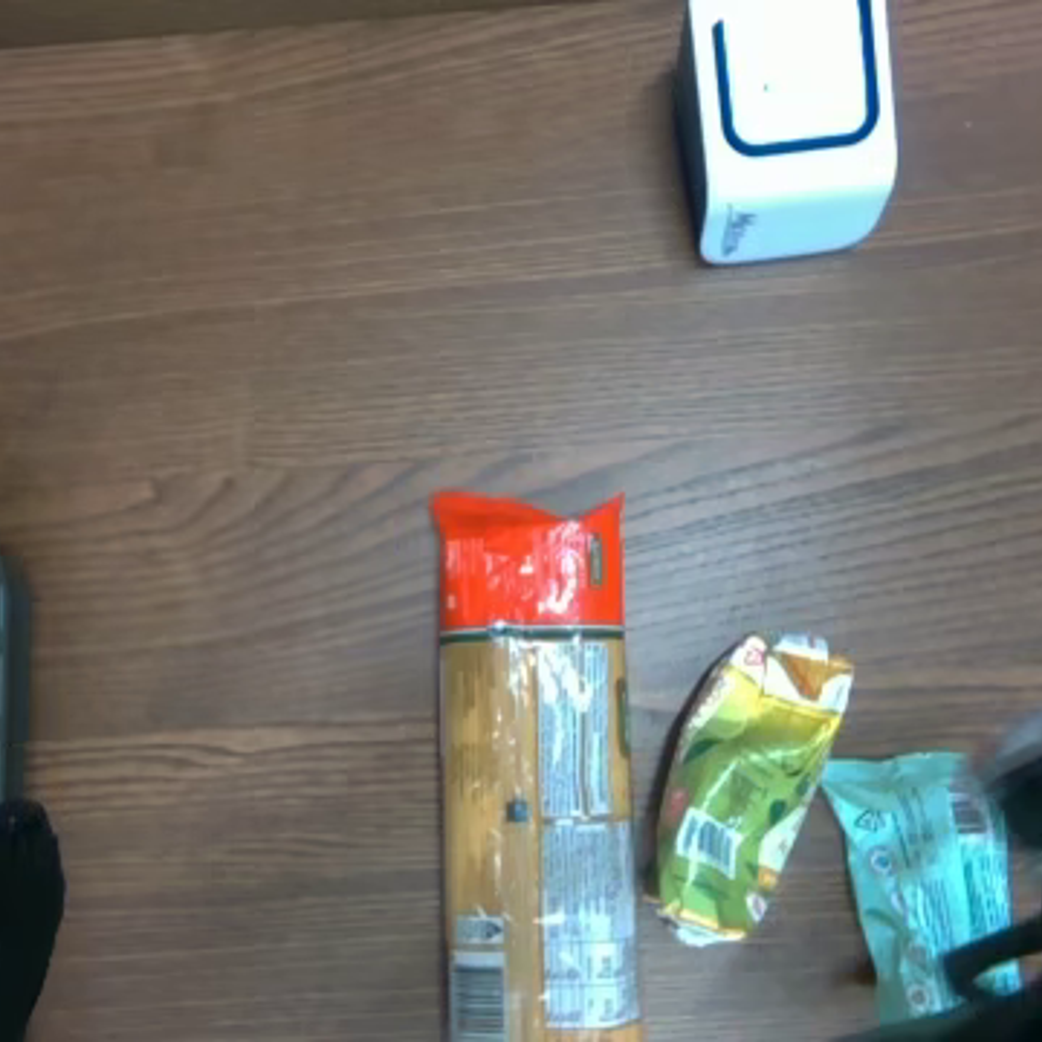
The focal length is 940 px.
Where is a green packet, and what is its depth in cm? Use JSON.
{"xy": [916, 811], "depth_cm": 42.2}
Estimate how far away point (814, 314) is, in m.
0.480
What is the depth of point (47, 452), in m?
0.473
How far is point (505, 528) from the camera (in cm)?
43.6
